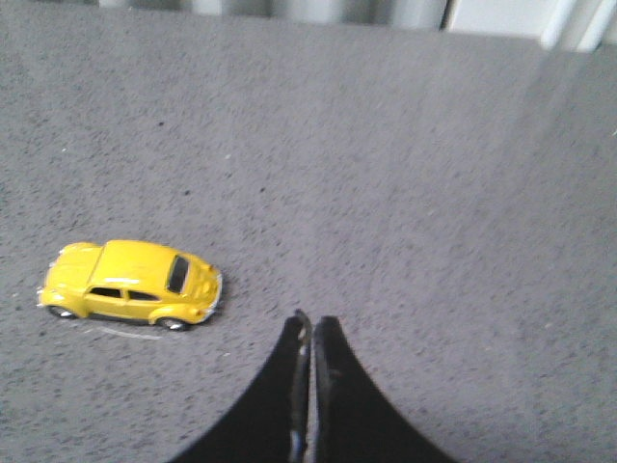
what depth is pixel x=63, y=59 at
Tell me briefly.
About 48.0 cm.
Which is closer: pixel x=167, y=276, pixel x=37, y=166? Answer in a sentence.
Pixel x=167, y=276 is closer.
Which one is more distant from the lens: pixel x=554, y=120 or pixel x=264, y=165? Answer in a sentence.
That would be pixel x=554, y=120.
Give me the range from the camera to pixel x=416, y=179. Answer in a sentence.
I'd say 40.1 cm.
Please tell me the depth of pixel x=291, y=186 as seen from the camera. Tell me briefly.
Depth: 38.7 cm.
What's the length of the vector from pixel x=37, y=166 to pixel x=416, y=179? Tell me briefly.
Roughly 31.1 cm in a straight line.
Q: distance between pixel x=554, y=120 and pixel x=291, y=186? Answer in a sentence.
They're about 27.7 cm apart.
